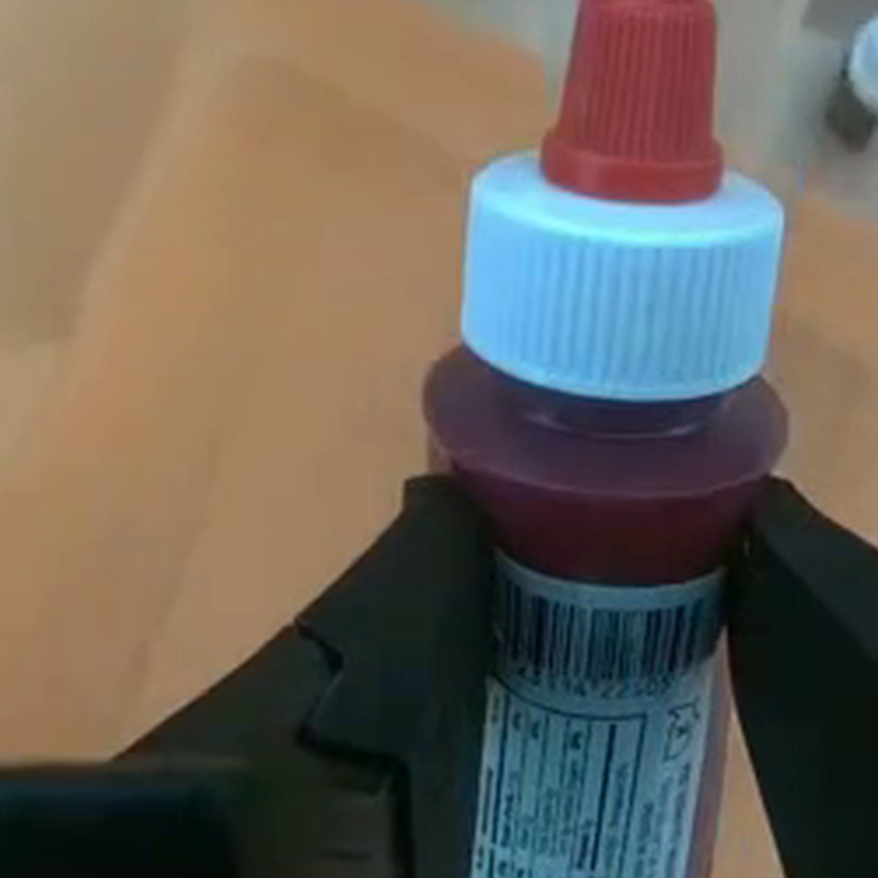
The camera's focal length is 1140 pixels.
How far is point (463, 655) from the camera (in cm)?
8.1
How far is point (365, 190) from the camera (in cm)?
24.8
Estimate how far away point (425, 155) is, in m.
0.25
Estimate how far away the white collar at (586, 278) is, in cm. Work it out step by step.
True size ≈ 2.5 cm
Endpoints: (467, 268), (770, 295)
Size in the image = sqrt((770 - 467)^2 + (295 - 268)^2) = 304 px
Distance = focal length * true size / size in the image = 1140 * 2.5 / 304 = 9.4 cm
